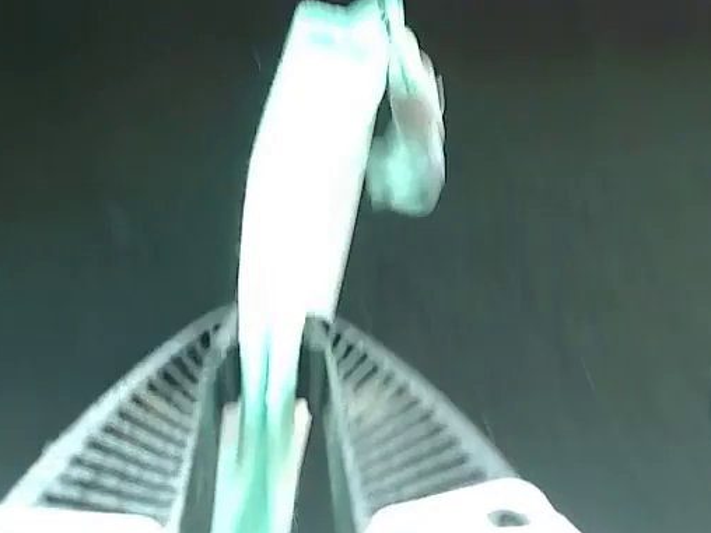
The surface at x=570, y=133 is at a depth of 40.6 centimeters.
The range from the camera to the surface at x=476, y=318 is 36.2 centimeters.
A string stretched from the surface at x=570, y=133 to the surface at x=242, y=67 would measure 23.0 centimeters.
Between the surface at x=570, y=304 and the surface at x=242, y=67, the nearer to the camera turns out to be the surface at x=570, y=304.
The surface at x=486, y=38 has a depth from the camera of 46.0 centimeters.
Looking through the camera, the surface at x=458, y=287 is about 37.3 centimeters away.
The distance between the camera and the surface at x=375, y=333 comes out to 37.1 centimeters.
